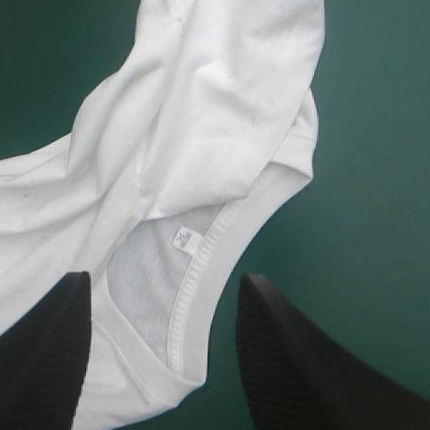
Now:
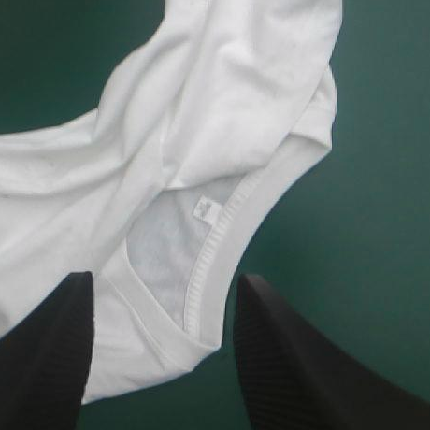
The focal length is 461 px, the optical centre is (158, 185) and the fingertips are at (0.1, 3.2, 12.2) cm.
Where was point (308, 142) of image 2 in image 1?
[288, 171]
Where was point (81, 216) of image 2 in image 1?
[59, 252]
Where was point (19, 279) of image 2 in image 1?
out of view
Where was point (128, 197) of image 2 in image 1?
[106, 230]
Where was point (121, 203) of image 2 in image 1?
[100, 237]
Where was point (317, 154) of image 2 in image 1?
[298, 183]
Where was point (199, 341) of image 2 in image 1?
[183, 376]
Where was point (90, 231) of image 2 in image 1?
[68, 267]
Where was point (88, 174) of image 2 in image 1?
[63, 208]
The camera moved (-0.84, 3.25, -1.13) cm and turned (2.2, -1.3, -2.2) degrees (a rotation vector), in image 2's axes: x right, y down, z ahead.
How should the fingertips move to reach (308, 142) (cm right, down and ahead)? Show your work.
In image 1: (288, 171)
Lens distortion: small
With the camera's turn undone = (288, 171) rotated by (-2.2, 1.3, 2.2) degrees = (299, 194)
Disparity in y = 194 - 142 = 52 px
Pixels from centre = 194 - 185 = 9 px
Depth = (focal length · move down - pixels from centre · move ahead) / disparity = (461 · 3.25 - 9 · (-1.13)) / 52 = (1498.25 - (-10.17)) / 52 = 1508.42 / 52 = 29.0 cm
Right of the camera = (x - centre x) · depth / focal length = (308 - 158) · 29.0 / 461 = 9.4 cm
Down from the camera = (y - centre y) · depth / focal length = (142 - 185) · 29.0 / 461 = -2.7 cm
Offset = (right, down, depth) - fingertips = (9.4, -2.7, 29.0) - (0.1, 3.2, 12.2) = (9.3, -5.9, 16.8) cm
Would closing now pinch that exact spot? no
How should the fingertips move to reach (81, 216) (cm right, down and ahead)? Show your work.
In image 1: (59, 252)
Lens distortion: small
With the camera's turn undone = (59, 252) rotated by (-2.2, 1.3, 2.2) degrees = (66, 266)
Disparity in y = 266 - 216 = 50 px
Pixels from centre = 266 - 185 = 81 px
Depth = (focal length · move down - pixels from centre · move ahead) / disparity = (461 · 3.25 - 81 · (-1.13)) / 50 = (1498.25 - (-91.53)) / 50 = 1589.78 / 50 = 31.8 cm
Right of the camera = (x - centre x) · depth / focal length = (81 - 158) · 31.8 / 461 = -5.3 cm
Down from the camera = (y - centre y) · depth / focal length = (216 - 185) · 31.8 / 461 = 2.1 cm
Offset = (right, down, depth) - fingertips = (-5.3, 2.1, 31.8) - (0.1, 3.2, 12.2) = (-5.4, -1.1, 19.6) cm
Would closing now pinch that exact spot? no
